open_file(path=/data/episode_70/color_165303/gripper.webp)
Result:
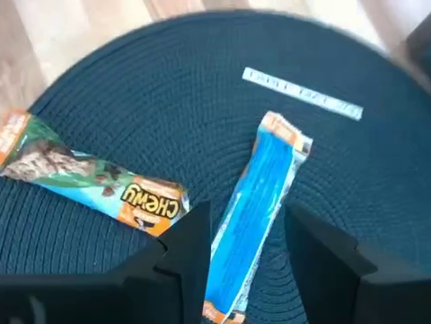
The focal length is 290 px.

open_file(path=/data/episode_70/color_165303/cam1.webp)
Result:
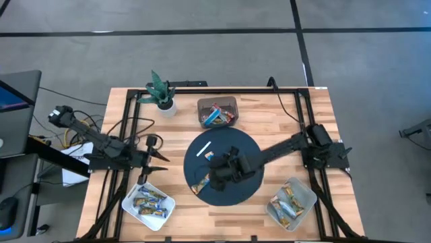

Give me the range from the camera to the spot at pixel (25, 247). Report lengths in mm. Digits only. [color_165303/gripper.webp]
178
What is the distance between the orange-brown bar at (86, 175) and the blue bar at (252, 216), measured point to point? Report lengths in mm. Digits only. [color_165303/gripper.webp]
103
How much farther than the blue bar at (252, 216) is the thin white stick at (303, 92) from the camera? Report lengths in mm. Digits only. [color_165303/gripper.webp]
45
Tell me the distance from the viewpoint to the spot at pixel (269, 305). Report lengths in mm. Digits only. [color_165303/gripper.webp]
188
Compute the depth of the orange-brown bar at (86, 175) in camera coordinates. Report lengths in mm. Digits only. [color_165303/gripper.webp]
174
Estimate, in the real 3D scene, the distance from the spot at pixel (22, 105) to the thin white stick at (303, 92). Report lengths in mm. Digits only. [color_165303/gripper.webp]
203
